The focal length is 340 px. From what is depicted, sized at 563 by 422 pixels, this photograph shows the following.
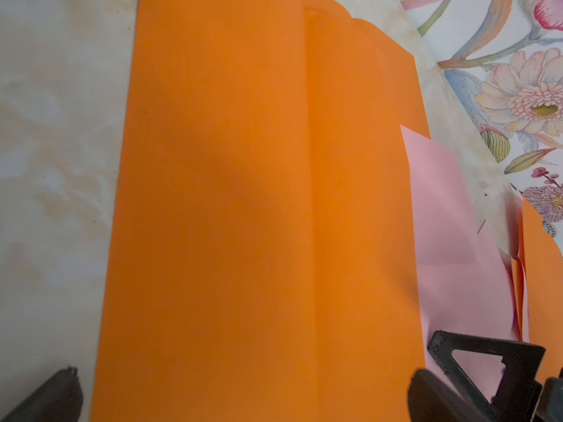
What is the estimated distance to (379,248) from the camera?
0.216 metres

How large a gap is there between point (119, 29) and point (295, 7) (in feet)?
0.388

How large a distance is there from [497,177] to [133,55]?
0.471 m

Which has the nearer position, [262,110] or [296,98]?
[262,110]

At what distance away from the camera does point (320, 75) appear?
0.690ft

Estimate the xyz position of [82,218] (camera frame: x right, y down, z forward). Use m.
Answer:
(-0.064, 0.002, 0.102)

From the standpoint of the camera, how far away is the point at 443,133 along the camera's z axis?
352mm

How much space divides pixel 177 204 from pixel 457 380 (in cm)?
22.3

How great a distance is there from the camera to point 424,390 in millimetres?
95

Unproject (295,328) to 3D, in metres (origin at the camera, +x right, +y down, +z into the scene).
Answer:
(0.005, 0.050, 0.158)

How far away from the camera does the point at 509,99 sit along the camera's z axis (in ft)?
1.332

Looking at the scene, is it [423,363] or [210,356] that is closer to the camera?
[210,356]

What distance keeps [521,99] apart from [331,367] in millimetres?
384

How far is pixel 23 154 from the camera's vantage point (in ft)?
0.305

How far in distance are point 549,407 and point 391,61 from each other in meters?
0.238

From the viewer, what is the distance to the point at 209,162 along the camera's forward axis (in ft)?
0.452

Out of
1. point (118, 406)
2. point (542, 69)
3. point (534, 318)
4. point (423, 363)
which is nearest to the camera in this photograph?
point (118, 406)

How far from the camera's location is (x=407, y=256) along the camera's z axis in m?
0.243

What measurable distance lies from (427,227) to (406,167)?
4.8 centimetres

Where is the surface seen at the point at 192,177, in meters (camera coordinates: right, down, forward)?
(-0.036, -0.013, 0.131)

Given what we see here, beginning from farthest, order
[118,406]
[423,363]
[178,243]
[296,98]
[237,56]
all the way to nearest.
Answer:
[423,363]
[296,98]
[237,56]
[178,243]
[118,406]

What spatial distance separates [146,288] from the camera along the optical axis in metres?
0.112

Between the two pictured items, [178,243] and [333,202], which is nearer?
[178,243]
